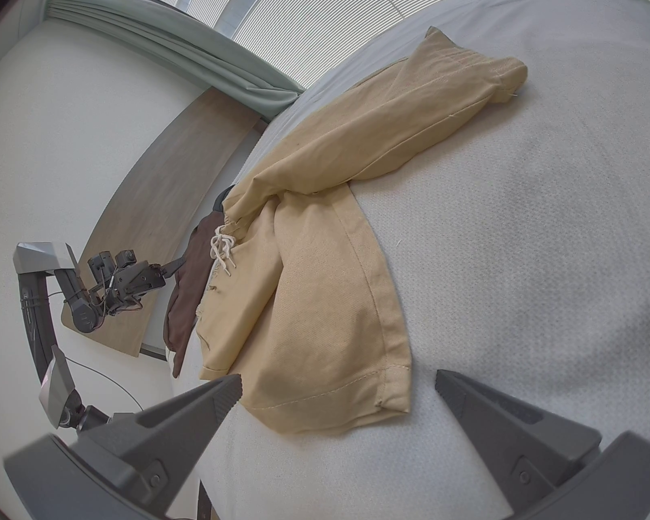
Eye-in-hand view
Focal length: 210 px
1. How distant is the surface at [438, 223] from the surface at [434, 400]?
A. 0.191 meters
B. 0.123 meters
C. 0.079 meters
D. 0.051 meters
C
2. The surface at [434, 400] is less than 0.05 meters from camera, true?
A. No
B. Yes
A
3. Which of the surface at [439, 396] and the surface at [438, 223] is at the greater distance from the camera?
A. the surface at [439, 396]
B. the surface at [438, 223]
B
4. In terms of distance from the camera, does the surface at [445, 229] exceed the surface at [227, 321]?
A. No
B. Yes
A
